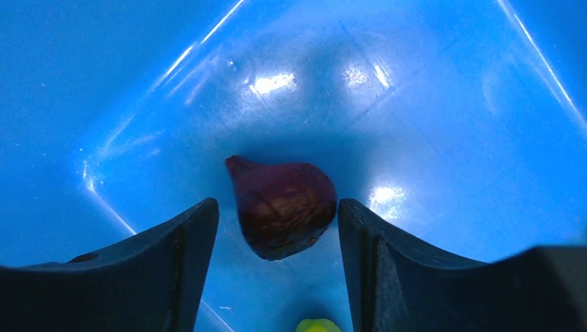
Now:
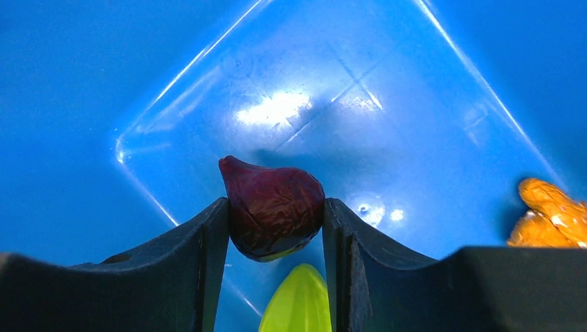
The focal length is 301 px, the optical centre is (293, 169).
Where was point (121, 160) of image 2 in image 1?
[92, 186]
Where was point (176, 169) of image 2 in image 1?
[159, 198]
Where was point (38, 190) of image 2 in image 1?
out of view
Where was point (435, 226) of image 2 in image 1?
hidden
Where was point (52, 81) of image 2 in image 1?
out of view
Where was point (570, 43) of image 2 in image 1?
out of view
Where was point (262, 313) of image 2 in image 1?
out of view
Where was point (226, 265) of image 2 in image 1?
[224, 307]
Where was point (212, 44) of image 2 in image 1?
[199, 41]
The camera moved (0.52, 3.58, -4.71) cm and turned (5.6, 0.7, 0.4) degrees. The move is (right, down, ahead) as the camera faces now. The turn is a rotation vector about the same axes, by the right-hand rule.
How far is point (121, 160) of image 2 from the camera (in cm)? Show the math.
Same point in image 1: (92, 186)
Lens distortion: small
With the camera's turn undone = (92, 186) rotated by (-5.6, -0.7, -0.4) degrees = (85, 217)
Parallax in y = 217 - 160 = 57 px
Pixels from centre = 217 - 169 = 48 px
Depth = (focal length * move down - pixels from centre * move ahead) / parallax = (301 * 3.58 - 48 * (-4.71)) / 57 = (1077.58 - (-226.08)) / 57 = 1303.66 / 57 = 22.9 cm
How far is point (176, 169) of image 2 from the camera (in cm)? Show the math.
Same point in image 1: (159, 198)
Lens distortion: small
With the camera's turn undone = (159, 198) rotated by (-5.6, -0.7, -0.4) degrees = (153, 229)
Parallax in y = 229 - 169 = 60 px
Pixels from centre = 229 - 169 = 60 px
Depth = (focal length * move down - pixels from centre * move ahead) / parallax = (301 * 3.58 - 60 * (-4.71)) / 60 = (1077.58 - (-282.6)) / 60 = 1360.18 / 60 = 22.7 cm
